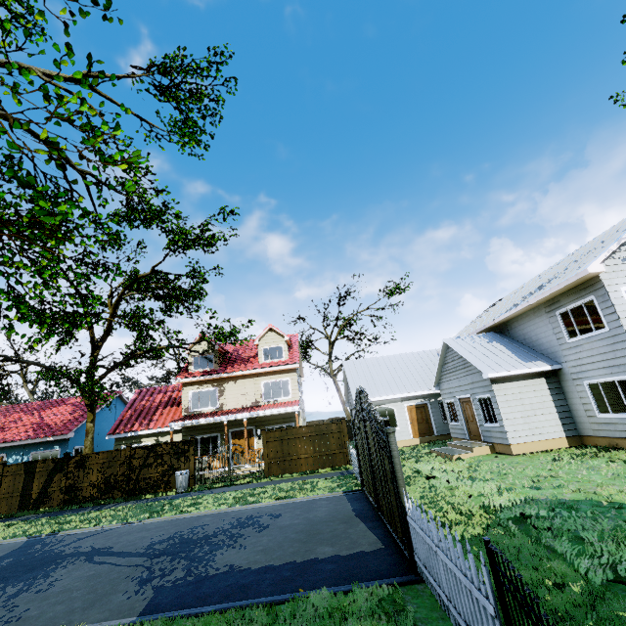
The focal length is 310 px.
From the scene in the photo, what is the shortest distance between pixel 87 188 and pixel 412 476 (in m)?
24.4

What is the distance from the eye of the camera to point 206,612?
16.8ft

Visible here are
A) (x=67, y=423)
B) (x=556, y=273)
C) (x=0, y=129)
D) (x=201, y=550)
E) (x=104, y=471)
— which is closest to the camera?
(x=0, y=129)

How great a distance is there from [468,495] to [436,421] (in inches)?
500

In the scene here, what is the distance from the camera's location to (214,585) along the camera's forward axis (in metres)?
6.05

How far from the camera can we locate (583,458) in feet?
35.9

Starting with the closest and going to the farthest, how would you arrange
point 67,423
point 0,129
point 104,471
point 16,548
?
1. point 0,129
2. point 16,548
3. point 104,471
4. point 67,423

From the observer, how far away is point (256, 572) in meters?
6.34

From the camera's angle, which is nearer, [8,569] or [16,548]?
[8,569]

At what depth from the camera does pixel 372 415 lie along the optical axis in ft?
25.7

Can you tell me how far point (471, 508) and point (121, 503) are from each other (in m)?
15.8

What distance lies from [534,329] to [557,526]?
37.3ft

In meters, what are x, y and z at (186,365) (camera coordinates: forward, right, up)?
(23.16, -9.37, -3.87)

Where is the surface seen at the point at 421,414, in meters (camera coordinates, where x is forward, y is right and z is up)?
(21.45, 7.41, -6.94)

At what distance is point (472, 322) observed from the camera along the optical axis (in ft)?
81.5

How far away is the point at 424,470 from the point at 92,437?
18.6 metres

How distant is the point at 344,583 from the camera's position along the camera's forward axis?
5531mm

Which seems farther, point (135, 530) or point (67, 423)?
point (67, 423)

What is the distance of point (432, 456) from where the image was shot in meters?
16.4

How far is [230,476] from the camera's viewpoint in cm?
1636

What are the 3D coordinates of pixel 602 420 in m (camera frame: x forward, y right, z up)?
(12.09, 11.17, -4.14)

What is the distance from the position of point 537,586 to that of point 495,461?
9.04m

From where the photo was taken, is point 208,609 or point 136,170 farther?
point 136,170
